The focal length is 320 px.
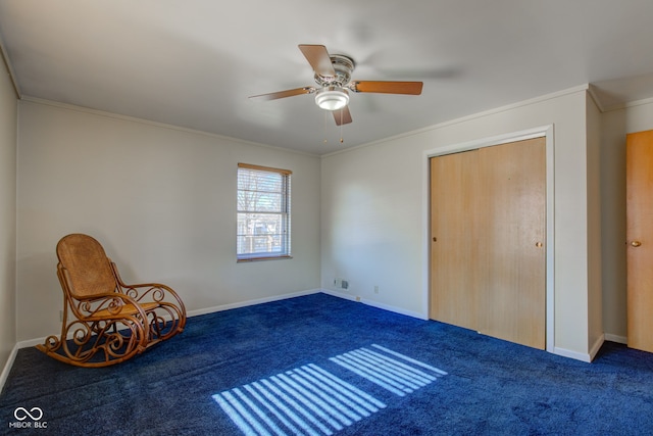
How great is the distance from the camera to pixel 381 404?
86.1 inches

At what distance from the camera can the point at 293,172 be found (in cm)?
542

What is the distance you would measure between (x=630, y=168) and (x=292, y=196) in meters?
4.25

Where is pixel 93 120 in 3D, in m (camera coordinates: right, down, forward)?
(-2.64, -1.10, 3.59)

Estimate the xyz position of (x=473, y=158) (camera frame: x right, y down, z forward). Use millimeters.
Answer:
(1734, -696, 3729)

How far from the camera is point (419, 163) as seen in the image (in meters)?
4.23

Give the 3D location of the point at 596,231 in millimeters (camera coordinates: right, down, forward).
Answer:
(2682, 132, 3150)

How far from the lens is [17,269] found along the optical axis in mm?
3158

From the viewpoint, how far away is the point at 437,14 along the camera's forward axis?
193cm

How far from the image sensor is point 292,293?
5.36 m

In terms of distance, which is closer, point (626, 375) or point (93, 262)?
point (626, 375)

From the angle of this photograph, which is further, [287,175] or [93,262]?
[287,175]

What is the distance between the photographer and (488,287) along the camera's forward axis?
3543 mm

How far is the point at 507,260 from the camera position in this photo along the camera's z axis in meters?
3.39

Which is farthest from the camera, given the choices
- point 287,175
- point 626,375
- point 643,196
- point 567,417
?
point 287,175

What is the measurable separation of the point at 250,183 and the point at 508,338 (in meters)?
3.93

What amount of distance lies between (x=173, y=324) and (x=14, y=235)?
1.72 meters

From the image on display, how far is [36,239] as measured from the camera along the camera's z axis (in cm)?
326

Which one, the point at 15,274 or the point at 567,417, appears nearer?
the point at 567,417

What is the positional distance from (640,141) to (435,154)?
1945mm

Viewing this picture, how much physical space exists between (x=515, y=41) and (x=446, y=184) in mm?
1980

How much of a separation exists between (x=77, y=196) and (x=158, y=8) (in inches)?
101

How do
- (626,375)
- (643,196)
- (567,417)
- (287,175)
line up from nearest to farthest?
(567,417) → (626,375) → (643,196) → (287,175)
